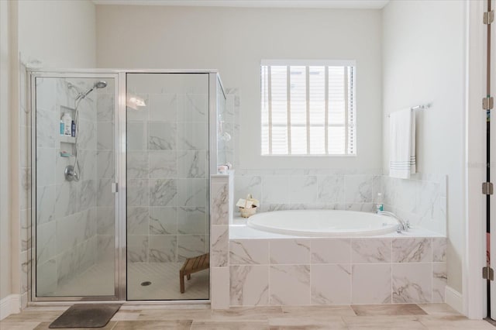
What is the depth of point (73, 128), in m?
2.471
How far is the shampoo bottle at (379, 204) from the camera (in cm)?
344.1
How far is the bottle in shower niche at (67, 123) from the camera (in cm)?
246.7
